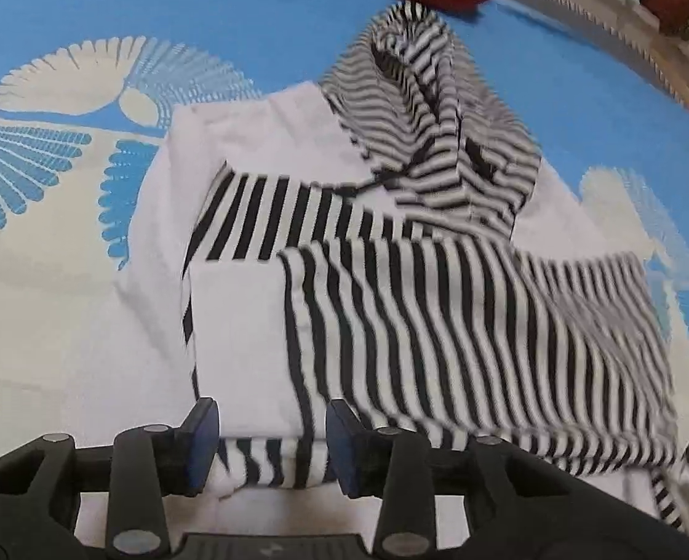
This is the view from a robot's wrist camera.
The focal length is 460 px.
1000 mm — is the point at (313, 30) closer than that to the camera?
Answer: Yes.
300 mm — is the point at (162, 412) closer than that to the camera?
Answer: Yes.
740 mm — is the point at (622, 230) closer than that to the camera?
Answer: Yes.
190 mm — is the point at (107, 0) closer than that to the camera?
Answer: No.
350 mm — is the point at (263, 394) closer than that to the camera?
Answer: Yes.
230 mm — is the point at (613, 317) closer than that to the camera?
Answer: No.
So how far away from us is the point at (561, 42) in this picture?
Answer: Looks like 777 mm.
